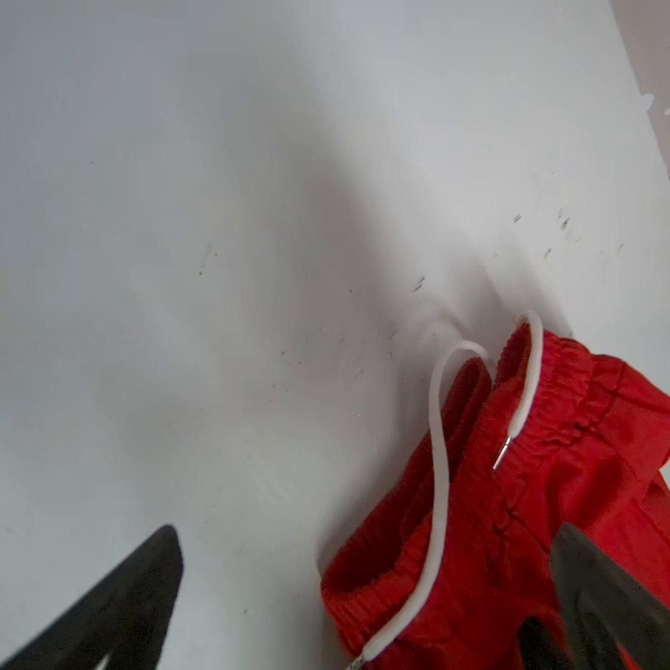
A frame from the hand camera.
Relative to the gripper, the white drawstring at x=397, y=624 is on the right.
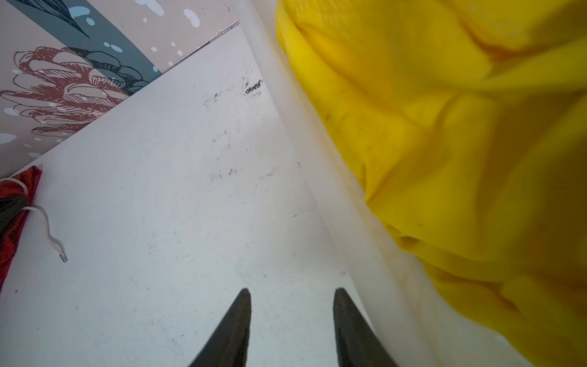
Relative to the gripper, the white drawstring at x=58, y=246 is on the left.
